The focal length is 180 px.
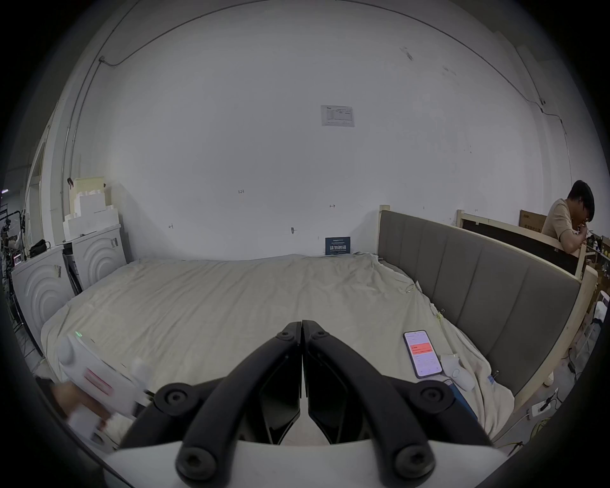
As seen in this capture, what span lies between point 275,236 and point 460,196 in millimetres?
1610

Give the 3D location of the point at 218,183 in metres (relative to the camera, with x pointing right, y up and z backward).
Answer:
(-0.597, 0.423, -1.106)

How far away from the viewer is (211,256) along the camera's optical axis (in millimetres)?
1237

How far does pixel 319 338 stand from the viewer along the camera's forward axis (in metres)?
0.08

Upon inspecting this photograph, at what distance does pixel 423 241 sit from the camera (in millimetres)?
632

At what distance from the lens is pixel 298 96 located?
961 mm

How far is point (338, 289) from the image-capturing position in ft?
2.45

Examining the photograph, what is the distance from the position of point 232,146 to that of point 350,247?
1.08m

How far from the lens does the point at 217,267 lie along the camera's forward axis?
104.1 centimetres

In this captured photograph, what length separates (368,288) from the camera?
2.350ft

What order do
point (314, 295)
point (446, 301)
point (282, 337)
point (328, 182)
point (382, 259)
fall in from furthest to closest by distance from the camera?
point (328, 182)
point (382, 259)
point (314, 295)
point (446, 301)
point (282, 337)

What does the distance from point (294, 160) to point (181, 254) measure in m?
1.12

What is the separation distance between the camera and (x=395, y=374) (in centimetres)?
33.0

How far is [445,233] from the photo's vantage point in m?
0.50

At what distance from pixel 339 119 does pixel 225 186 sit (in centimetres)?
89.9

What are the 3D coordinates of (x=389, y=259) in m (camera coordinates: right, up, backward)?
(0.477, -0.086, -0.951)

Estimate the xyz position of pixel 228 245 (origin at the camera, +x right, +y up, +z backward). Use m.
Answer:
(-0.549, -0.006, -1.221)

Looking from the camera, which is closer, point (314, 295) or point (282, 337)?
point (282, 337)

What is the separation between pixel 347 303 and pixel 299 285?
0.25 meters

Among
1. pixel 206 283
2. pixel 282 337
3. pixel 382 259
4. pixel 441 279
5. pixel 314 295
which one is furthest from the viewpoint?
pixel 382 259

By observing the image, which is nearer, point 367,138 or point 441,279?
point 441,279

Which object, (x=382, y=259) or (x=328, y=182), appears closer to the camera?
(x=382, y=259)

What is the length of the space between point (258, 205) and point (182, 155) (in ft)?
2.40
